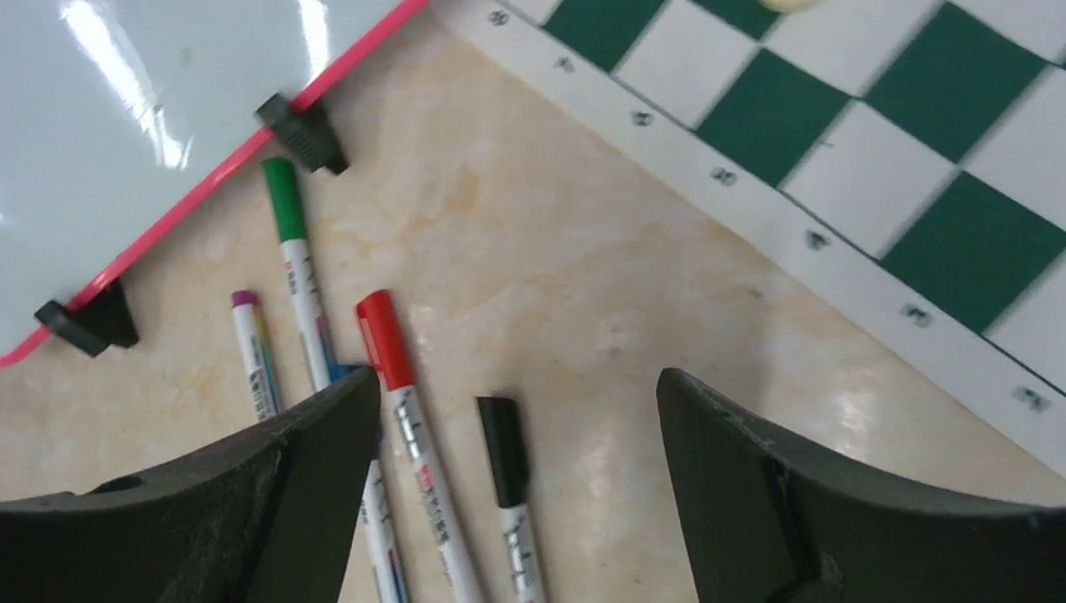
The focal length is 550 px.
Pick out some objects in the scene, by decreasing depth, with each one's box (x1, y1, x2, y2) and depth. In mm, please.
purple marker: [231, 290, 280, 421]; 247 mm
green marker: [261, 157, 336, 392]; 242 mm
red marker: [354, 290, 484, 603]; 219 mm
whiteboard with pink frame: [0, 0, 427, 367]; 216 mm
black marker: [478, 397, 546, 603]; 202 mm
green white chessboard: [436, 0, 1066, 475]; 169 mm

